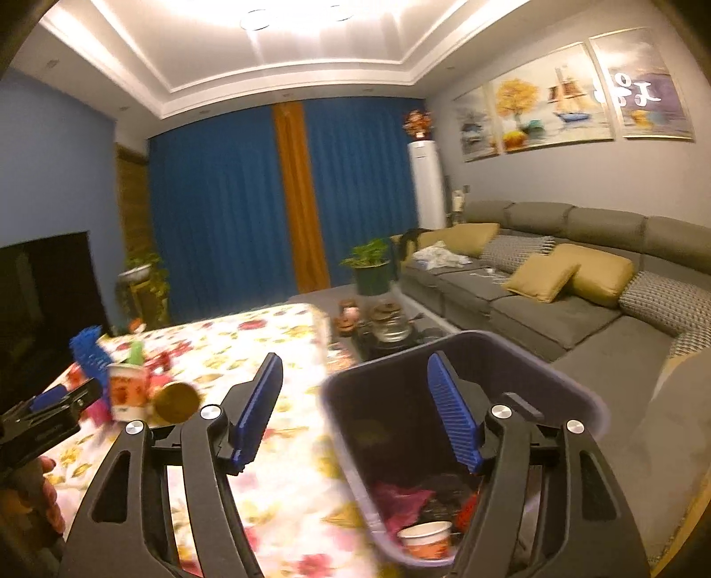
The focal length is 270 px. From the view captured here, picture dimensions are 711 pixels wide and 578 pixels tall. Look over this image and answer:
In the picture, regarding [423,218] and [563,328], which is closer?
[563,328]

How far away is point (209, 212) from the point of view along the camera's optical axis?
9.166 ft

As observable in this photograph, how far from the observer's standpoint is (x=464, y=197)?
2.930 metres

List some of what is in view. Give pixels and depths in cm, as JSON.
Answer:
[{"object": "bin", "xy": [400, 430], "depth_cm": 32.0}]

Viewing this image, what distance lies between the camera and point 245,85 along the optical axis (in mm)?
2179

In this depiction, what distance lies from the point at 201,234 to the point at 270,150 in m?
1.271

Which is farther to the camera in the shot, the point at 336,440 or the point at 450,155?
the point at 450,155

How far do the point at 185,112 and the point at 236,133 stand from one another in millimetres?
706

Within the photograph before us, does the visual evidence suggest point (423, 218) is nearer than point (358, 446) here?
No

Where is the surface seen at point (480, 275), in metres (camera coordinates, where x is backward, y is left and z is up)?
(-1.869, -0.937, 0.116)

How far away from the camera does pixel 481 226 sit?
2327mm

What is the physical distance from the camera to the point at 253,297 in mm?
3123

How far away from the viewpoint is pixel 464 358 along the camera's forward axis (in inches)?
13.04

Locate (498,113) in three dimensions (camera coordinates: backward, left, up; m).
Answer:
(-1.945, -1.398, 1.702)

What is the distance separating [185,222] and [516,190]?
11.654 ft

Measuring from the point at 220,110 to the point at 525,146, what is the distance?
3228 mm

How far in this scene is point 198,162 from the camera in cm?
262.3

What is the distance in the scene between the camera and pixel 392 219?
329.9 centimetres
